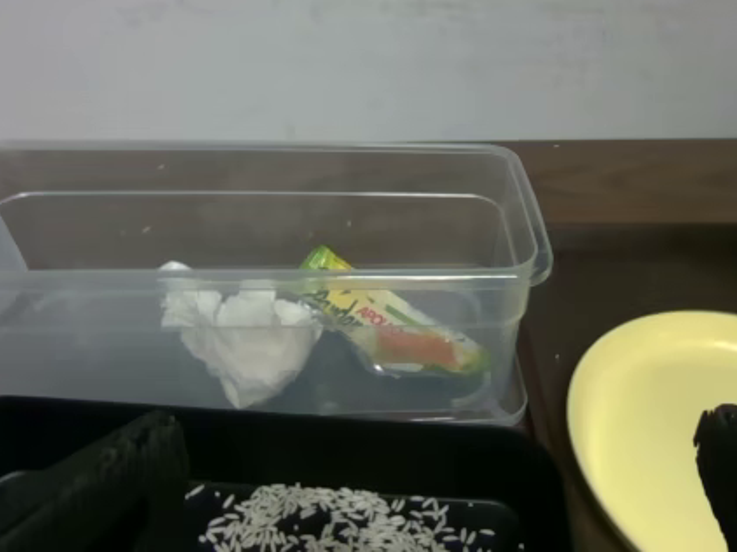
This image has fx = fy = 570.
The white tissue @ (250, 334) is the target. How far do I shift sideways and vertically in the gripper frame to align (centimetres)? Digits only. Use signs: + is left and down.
[8.5, 8.1]
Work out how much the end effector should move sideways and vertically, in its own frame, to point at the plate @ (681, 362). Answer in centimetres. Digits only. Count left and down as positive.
[-14.5, 14.2]
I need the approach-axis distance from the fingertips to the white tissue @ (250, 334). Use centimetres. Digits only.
14.2
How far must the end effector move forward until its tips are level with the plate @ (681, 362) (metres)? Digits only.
0.200
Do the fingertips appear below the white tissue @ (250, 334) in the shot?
yes
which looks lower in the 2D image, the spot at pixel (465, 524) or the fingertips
the spot at pixel (465, 524)
